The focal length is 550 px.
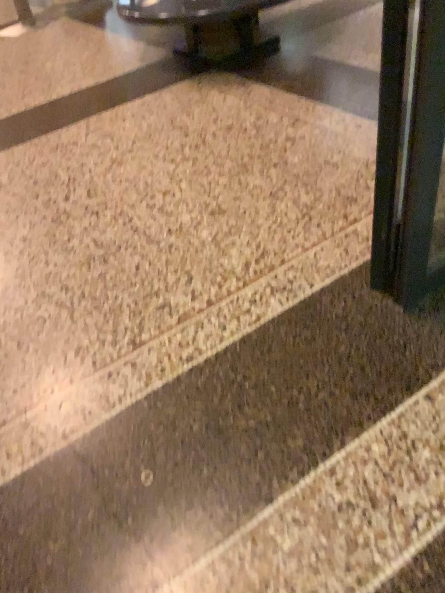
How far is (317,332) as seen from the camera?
5.74ft

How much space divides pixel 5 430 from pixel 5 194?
157cm

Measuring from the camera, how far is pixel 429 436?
55.0 inches

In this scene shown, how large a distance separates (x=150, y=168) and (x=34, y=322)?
1.12m

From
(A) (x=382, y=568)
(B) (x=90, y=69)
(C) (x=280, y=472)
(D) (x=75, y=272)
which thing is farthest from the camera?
(B) (x=90, y=69)

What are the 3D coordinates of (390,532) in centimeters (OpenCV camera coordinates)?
(38, 53, 123)

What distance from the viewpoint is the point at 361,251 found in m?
2.05

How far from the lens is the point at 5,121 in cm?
361

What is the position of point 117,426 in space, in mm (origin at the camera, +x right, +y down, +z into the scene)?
(-304, 373, 1579)

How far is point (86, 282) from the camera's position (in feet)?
6.96

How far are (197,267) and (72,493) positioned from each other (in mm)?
966

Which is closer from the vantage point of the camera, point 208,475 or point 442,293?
point 208,475

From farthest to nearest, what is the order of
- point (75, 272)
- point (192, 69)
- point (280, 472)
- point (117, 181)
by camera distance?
1. point (192, 69)
2. point (117, 181)
3. point (75, 272)
4. point (280, 472)

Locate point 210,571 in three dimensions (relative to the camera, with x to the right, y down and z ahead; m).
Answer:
(-0.03, 0.62, 1.22)

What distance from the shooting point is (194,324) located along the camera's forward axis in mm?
1862

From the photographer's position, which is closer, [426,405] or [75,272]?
[426,405]

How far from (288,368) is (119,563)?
71cm

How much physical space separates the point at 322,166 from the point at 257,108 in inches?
32.5

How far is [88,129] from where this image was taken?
3296 mm

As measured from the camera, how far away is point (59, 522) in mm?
1367

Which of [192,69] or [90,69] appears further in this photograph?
[90,69]

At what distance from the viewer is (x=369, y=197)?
232 centimetres

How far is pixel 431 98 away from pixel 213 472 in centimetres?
107
